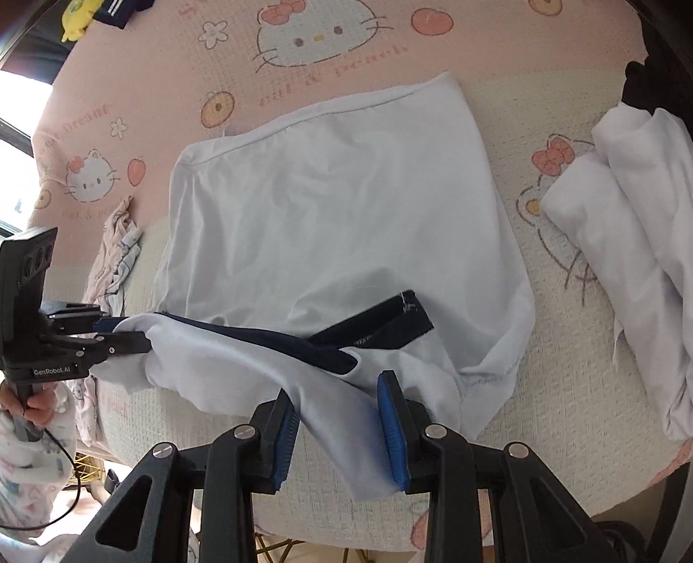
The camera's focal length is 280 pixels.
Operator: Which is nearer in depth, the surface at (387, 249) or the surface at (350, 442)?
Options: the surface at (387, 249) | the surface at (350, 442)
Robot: the surface at (350, 442)
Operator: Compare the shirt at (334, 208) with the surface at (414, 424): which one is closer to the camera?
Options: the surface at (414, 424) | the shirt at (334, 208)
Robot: the surface at (414, 424)
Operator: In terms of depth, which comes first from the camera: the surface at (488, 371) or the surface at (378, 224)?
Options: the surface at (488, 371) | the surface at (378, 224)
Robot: the surface at (488, 371)
